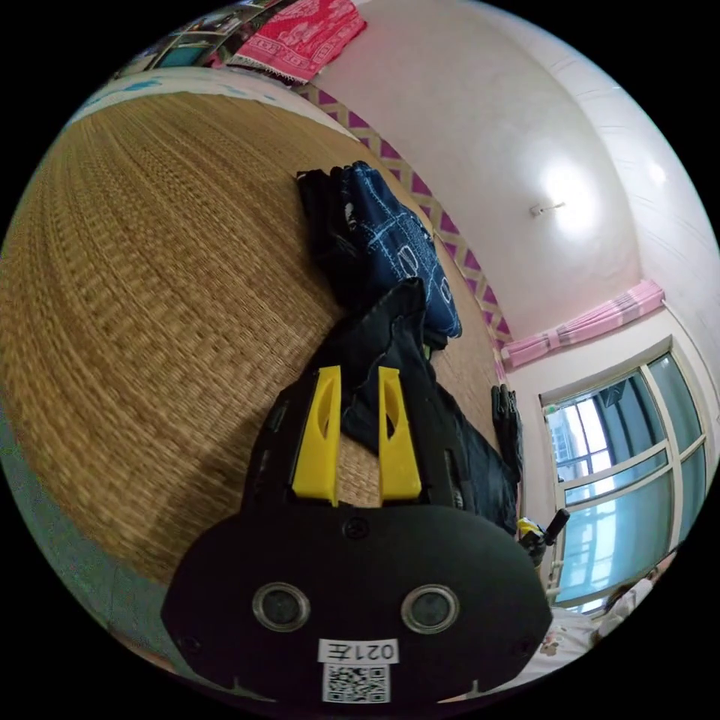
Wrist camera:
[request] Which is nearest the camera out of the point at x=366, y=258 and the point at x=246, y=348?
[reply] point at x=246, y=348
[request] Which is nearest the camera out of the point at x=449, y=370 and the point at x=430, y=216?
[reply] point at x=449, y=370
[request] Which is nearest the camera out of the point at x=189, y=268 and the point at x=351, y=225?
[reply] point at x=189, y=268
[request] Looking at this photo, what's the depth of the point at x=345, y=475 in mm?
[reply] 165
